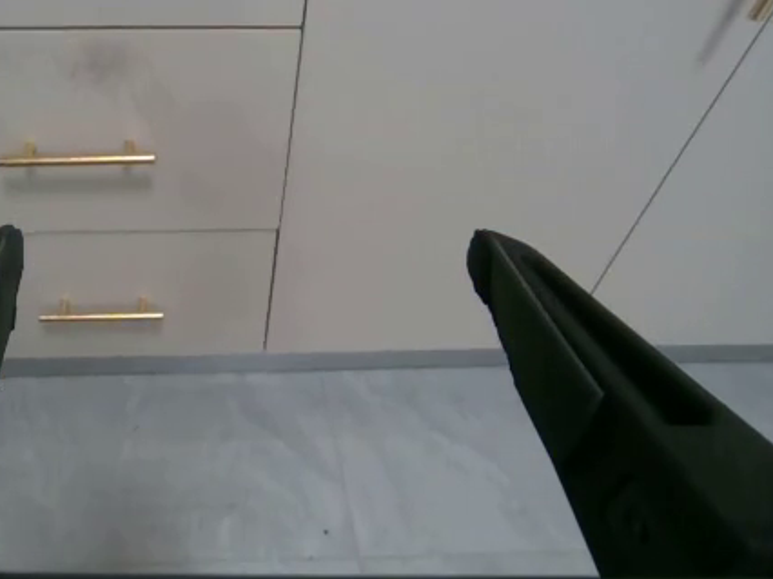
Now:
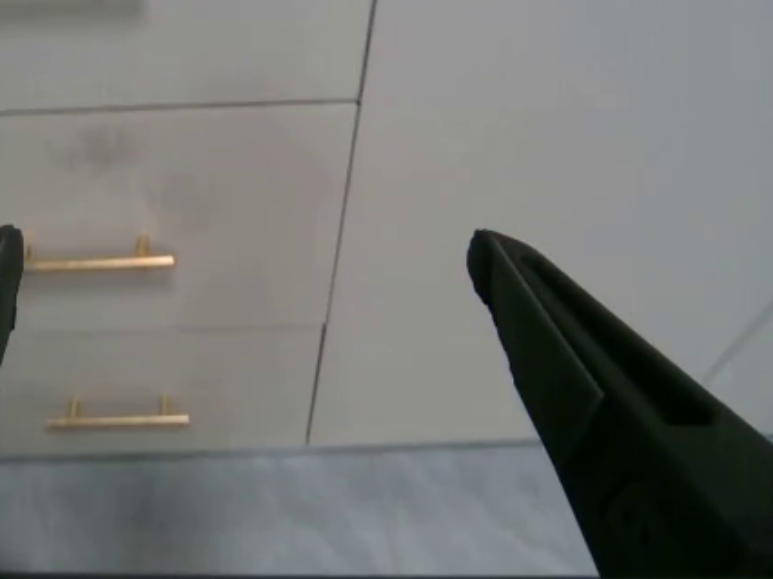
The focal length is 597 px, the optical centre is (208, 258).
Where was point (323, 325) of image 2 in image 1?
[277, 232]
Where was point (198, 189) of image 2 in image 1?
[175, 99]
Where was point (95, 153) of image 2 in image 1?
[94, 64]
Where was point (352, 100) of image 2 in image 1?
[297, 27]
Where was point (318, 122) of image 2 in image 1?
[270, 43]
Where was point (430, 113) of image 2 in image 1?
[356, 39]
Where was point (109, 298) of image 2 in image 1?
[100, 199]
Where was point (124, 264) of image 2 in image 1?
[114, 162]
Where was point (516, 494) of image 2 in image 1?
[443, 402]
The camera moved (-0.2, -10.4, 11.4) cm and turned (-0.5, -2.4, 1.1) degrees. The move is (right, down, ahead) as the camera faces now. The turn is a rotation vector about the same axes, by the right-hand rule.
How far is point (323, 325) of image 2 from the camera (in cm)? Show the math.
In image 1: (277, 232)
Lens distortion: small
With the camera's turn undone = (277, 232) rotated by (0.5, 2.4, -1.1) degrees = (302, 225)
Shift in y = 225 - 325 = -100 px
Pixels from centre = 225 - 258 = -33 px
Depth = (focal length · move down - pixels from centre · move ahead) / shift = (597 · (-10.4) - (-33) · 11.4) / (-100) = (-6208.8 - (-376.2)) / (-100) = -5832.6 / (-100) = 58.3 cm
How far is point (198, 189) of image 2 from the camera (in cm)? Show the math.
In image 1: (175, 99)
Lens distortion: small
With the camera's turn undone = (175, 99) rotated by (0.5, 2.4, -1.1) degrees = (197, 94)
Shift in y = 94 - 189 = -95 px
Pixels from centre = 94 - 258 = -164 px
Depth = (focal length · move down - pixels from centre · move ahead) / shift = (597 · (-10.4) - (-164) · 11.4) / (-95) = (-6208.8 - (-1869.6)) / (-95) = -4339.2 / (-95) = 45.7 cm
